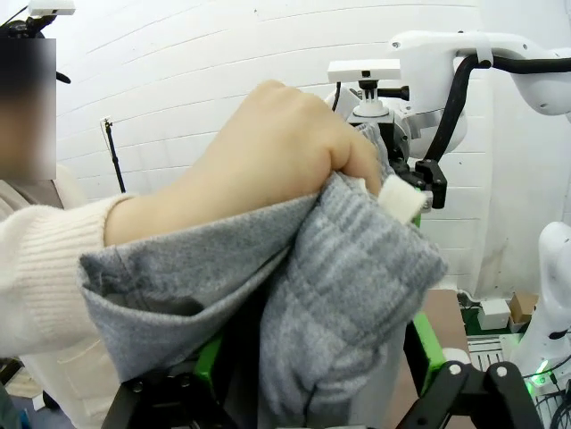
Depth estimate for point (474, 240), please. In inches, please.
roughly 65.5 inches
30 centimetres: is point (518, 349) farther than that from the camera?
yes
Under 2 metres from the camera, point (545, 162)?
yes
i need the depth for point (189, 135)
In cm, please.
roughly 187.7 centimetres
